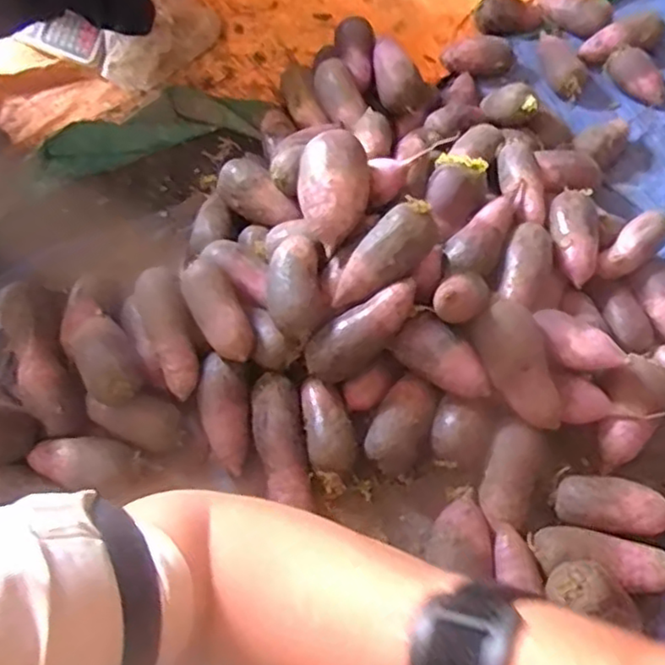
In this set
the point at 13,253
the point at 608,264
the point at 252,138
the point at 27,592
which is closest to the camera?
the point at 27,592

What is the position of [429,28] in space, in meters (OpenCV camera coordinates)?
(0.194, -0.607, 1.308)

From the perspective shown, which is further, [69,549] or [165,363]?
[165,363]

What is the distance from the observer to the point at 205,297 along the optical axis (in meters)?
0.854

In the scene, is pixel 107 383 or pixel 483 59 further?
pixel 483 59

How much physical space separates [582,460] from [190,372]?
0.531 metres

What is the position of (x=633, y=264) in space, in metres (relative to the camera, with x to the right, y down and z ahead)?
(0.427, -0.096, 0.930)

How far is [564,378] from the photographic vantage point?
33.35 inches

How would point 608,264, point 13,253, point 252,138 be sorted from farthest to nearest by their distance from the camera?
1. point 252,138
2. point 13,253
3. point 608,264

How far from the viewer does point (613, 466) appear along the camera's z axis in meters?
0.841

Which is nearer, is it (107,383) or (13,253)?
(107,383)

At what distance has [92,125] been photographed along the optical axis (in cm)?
114.1

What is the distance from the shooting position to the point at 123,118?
118.5 cm

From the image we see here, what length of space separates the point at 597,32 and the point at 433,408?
0.844 m

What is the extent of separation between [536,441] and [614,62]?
30.88 inches

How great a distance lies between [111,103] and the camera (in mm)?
1209

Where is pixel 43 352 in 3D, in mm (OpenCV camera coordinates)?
(-380, 27, 860)

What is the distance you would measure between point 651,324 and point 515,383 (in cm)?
27.5

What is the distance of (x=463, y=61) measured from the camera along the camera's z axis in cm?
119.9

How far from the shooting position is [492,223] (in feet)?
3.026

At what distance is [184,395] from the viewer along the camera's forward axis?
855 millimetres

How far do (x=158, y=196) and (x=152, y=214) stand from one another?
39mm

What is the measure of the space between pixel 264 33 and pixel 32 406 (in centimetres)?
91.3
